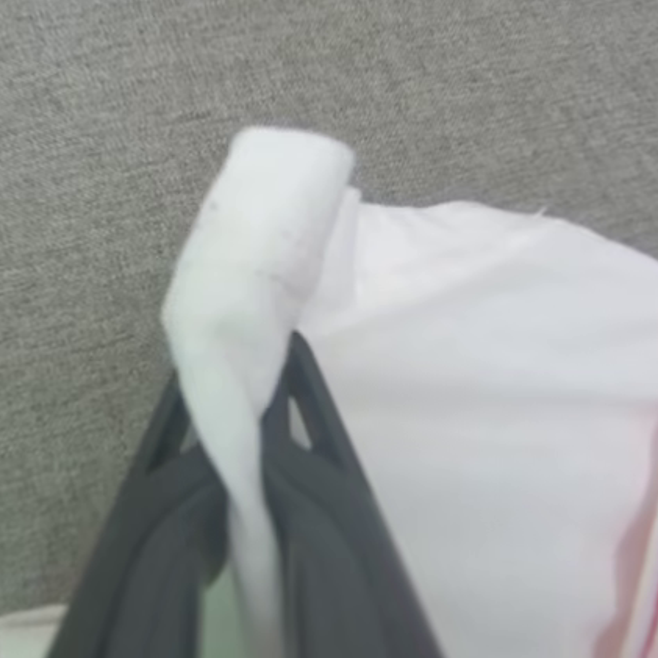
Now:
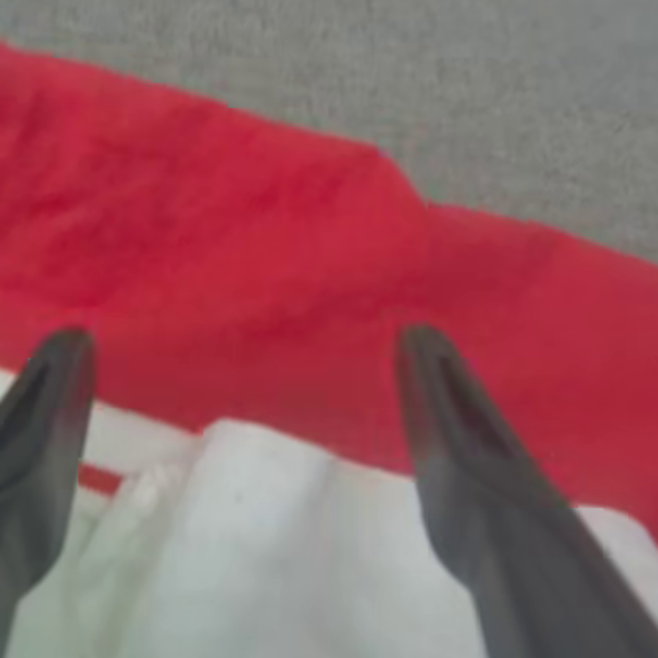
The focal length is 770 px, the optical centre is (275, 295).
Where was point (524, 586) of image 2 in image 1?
on the gripper
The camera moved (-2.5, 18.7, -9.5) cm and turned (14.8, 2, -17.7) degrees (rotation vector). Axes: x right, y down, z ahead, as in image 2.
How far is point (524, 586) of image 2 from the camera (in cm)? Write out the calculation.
In image 1: it moves with the camera, so can't triangulate
Depth by eye ≈ 6.9 cm
